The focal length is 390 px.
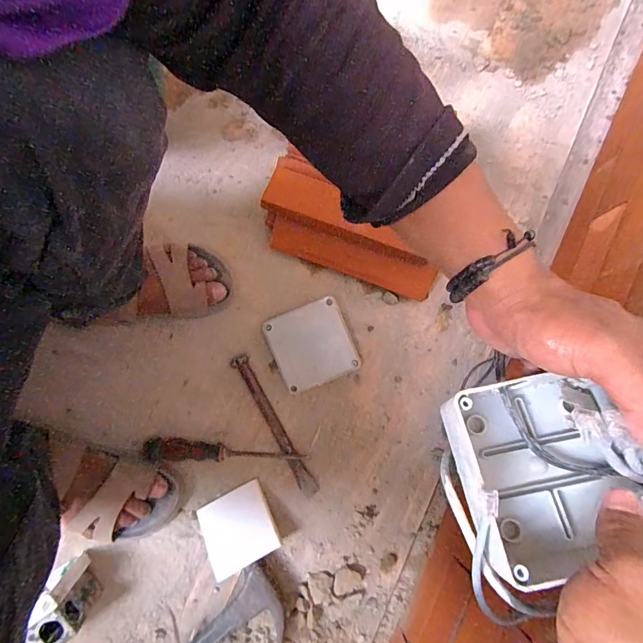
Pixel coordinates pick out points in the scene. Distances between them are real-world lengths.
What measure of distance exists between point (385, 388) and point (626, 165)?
437 mm

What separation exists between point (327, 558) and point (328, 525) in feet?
0.124

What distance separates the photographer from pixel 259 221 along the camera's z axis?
0.587m

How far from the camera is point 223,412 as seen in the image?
532 mm

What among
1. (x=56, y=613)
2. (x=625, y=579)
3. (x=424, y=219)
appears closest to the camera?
(x=625, y=579)

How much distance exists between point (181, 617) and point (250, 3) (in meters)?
0.617

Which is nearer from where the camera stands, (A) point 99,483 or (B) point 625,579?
(B) point 625,579

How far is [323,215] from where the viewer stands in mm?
517

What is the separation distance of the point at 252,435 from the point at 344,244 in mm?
284

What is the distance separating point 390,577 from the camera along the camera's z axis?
49.7cm

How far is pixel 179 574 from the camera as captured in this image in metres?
0.499

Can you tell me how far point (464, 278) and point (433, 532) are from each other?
0.427 meters

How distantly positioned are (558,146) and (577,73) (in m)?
0.138

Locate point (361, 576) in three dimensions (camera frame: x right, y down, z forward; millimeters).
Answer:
(51, 323, 493)

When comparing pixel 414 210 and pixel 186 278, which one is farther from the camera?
pixel 186 278

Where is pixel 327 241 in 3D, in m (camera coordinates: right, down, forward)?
(0.008, -0.110, 0.534)

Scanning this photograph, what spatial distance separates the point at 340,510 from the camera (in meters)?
0.515

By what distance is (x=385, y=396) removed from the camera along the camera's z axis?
54.9 centimetres

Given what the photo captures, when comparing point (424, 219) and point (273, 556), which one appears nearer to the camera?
point (424, 219)

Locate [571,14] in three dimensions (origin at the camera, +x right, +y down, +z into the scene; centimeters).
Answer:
(41.9, -51.4, 66.0)

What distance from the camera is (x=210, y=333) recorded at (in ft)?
1.844

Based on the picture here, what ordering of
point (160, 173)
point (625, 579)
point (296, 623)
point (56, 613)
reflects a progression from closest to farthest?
point (625, 579) < point (56, 613) < point (296, 623) < point (160, 173)

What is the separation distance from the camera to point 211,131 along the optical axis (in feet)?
2.022
